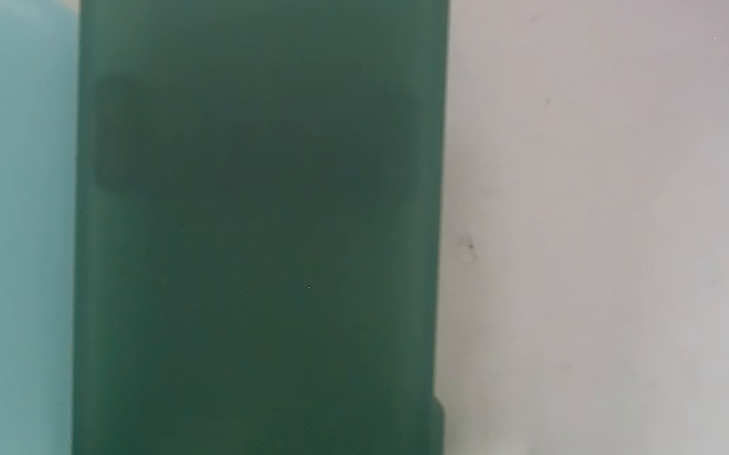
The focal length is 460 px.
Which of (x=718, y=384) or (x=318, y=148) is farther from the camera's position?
(x=718, y=384)

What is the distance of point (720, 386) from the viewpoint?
114mm

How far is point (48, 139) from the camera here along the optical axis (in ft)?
0.315

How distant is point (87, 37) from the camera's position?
84 mm

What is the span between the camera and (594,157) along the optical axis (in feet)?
0.363

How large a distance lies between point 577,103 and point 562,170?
1.4 centimetres

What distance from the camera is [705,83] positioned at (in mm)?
113

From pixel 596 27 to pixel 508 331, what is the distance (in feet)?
0.209

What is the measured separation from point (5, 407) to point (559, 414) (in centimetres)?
12.8

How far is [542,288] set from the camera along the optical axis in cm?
11.0

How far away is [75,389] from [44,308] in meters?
0.029

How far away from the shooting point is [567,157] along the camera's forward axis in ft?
0.361

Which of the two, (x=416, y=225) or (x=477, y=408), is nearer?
(x=416, y=225)

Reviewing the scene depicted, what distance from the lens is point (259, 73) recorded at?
89 millimetres

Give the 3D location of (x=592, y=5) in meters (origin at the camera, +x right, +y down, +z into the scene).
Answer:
(0.047, -0.044, 0.110)

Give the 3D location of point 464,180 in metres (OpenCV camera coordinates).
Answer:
(0.021, -0.009, 0.108)

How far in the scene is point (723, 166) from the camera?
4.47 inches

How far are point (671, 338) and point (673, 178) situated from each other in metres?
0.032

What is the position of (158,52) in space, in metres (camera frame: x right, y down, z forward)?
(-0.041, -0.032, 0.086)

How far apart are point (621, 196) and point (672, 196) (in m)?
0.010
